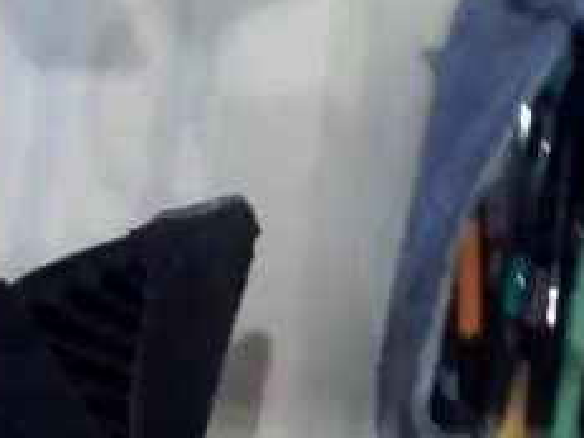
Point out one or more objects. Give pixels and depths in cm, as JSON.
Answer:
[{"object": "bag", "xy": [532, 259], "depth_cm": 35.3}]

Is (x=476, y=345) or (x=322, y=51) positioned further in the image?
(x=322, y=51)

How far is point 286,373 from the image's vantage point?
1.266ft

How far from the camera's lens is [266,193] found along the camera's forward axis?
398mm

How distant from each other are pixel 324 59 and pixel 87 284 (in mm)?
267

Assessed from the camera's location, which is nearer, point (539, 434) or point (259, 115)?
point (539, 434)

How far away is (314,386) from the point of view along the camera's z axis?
38.5 cm

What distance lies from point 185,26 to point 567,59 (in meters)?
0.169

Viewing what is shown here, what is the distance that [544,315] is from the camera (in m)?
0.351

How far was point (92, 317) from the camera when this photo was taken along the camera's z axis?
0.154 m

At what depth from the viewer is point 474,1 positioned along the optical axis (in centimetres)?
38.3

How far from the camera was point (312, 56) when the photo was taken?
0.408m

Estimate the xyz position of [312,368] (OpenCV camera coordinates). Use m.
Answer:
(0.009, 0.060, 0.386)

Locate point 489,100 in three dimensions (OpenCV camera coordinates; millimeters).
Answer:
(71, -43, 327)

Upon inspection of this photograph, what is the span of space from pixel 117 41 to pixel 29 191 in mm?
72

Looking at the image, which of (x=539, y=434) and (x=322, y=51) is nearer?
(x=539, y=434)

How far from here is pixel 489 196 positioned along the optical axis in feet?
1.199

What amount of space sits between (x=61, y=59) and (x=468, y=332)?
0.668ft
